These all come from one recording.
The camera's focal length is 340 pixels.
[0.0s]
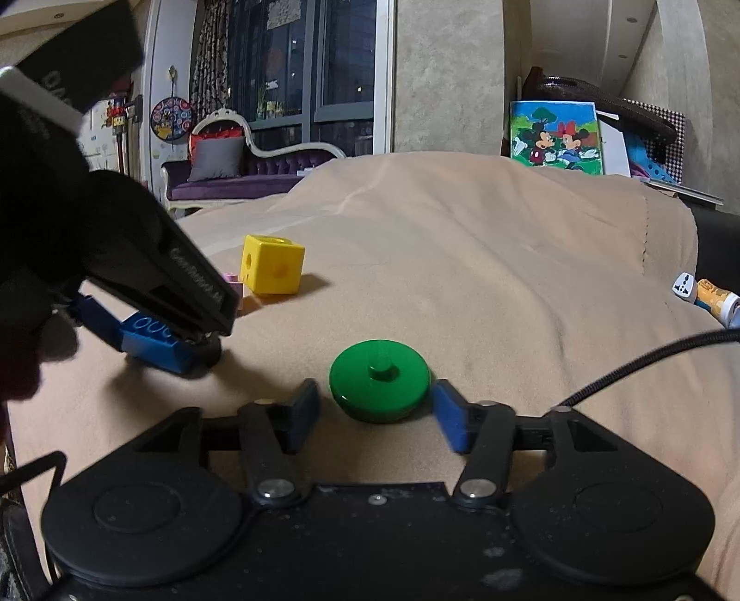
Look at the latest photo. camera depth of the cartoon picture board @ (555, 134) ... 0.705 metres
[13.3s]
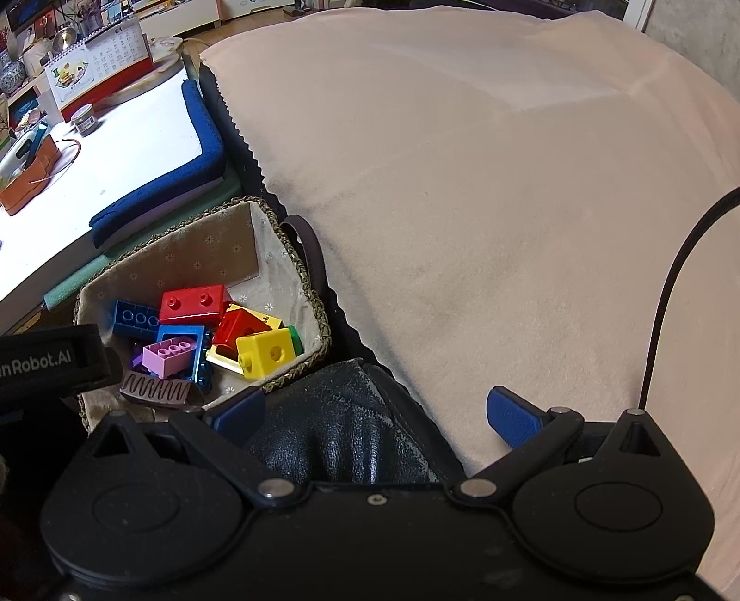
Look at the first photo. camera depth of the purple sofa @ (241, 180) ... 1.723 metres
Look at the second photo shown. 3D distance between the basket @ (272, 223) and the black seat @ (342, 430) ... 0.191 metres
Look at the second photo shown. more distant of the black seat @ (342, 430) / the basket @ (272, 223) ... The basket
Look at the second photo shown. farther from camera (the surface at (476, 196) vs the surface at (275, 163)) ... The surface at (275, 163)
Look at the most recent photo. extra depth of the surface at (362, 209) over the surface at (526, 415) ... 0.139 metres
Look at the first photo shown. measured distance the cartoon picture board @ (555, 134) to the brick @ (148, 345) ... 0.906 metres
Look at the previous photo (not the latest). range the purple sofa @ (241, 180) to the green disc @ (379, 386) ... 1.911 metres
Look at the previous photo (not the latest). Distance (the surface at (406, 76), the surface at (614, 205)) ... 0.690 metres
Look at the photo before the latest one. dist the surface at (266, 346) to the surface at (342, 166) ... 0.626 metres
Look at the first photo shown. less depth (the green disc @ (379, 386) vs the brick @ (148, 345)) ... The green disc
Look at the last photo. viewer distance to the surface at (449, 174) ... 0.235 metres
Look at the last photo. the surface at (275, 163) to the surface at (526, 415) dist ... 0.287 metres
